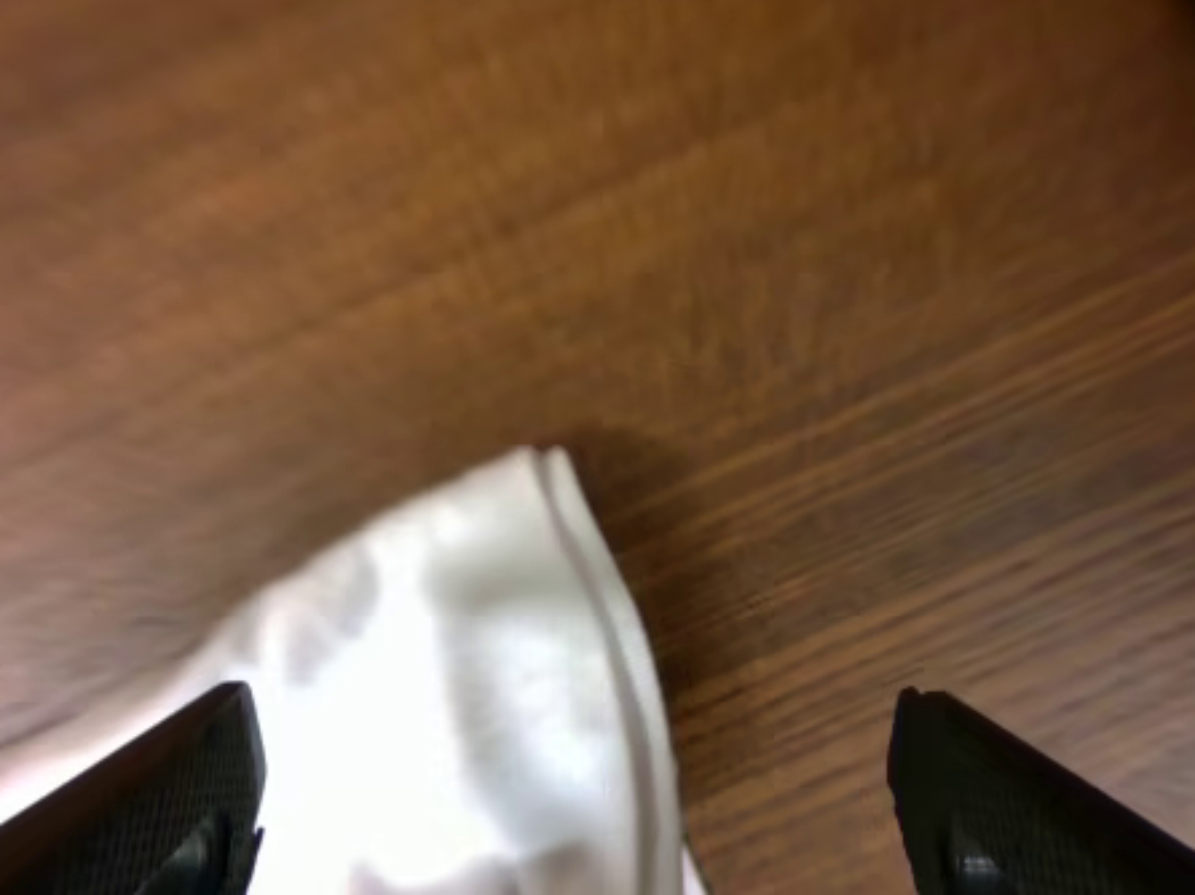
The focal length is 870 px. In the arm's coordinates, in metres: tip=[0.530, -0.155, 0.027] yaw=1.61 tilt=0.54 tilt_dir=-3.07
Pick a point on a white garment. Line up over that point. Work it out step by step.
White garment: pixel (438, 657)
Going straight down, the gripper lands at: (598, 679)
Offset right in the picture: about -0.023 m
Offset up in the picture: about 0.003 m
Picture right, in the arm's axes = (cos(yaw), sin(yaw)) = (cos(1.61), sin(1.61)) = (-0.039, 0.999)
Picture up, in the arm's axes = (-sin(yaw), cos(yaw)) = (-0.999, -0.039)
Move = offset right * picture right + offset up * picture up = -0.023 * (-0.039, 0.999) + 0.003 * (-0.999, -0.039) = (-0.002, -0.023) m
New position = tip + move = (0.530, -0.155) + (-0.002, -0.023) = (0.528, -0.178) m
Length of the move = sqrt((-0.002)^2 + (-0.023)^2) = 0.023 m
Lined up before the move (within 0.02 m)? 0.023 >= 0.02, so no
